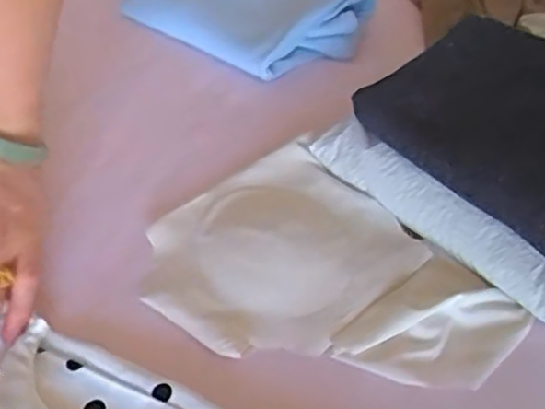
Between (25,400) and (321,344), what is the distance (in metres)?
0.170

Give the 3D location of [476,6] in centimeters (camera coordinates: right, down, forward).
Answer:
(20.7, -20.1, 68.9)

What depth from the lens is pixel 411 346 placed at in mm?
424

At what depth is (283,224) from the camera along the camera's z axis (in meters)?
0.489

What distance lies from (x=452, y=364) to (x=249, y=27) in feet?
1.230

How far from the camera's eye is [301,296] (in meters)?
0.448

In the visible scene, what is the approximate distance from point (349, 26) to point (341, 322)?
1.044 feet

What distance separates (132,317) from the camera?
1.438 feet

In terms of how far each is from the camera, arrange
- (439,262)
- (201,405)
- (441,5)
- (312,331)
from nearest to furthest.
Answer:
1. (201,405)
2. (312,331)
3. (439,262)
4. (441,5)

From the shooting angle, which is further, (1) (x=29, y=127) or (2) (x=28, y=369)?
(1) (x=29, y=127)

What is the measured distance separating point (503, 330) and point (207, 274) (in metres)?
0.198

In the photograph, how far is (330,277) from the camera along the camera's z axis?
45.9cm

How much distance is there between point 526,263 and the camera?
448mm

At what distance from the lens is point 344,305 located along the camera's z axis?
0.444m

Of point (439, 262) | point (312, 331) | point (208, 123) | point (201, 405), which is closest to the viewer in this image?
point (201, 405)

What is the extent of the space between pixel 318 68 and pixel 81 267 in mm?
298

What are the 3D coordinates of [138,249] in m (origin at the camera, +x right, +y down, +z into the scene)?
(-0.090, 0.030, 0.478)

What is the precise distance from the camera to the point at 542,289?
1.443ft

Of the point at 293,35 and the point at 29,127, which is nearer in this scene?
the point at 29,127

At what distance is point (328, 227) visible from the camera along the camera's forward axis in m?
0.493

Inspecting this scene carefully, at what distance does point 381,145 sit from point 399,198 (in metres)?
0.041

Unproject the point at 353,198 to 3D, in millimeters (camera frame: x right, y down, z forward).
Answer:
(60, -4, 507)

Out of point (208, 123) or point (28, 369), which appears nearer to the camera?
point (28, 369)
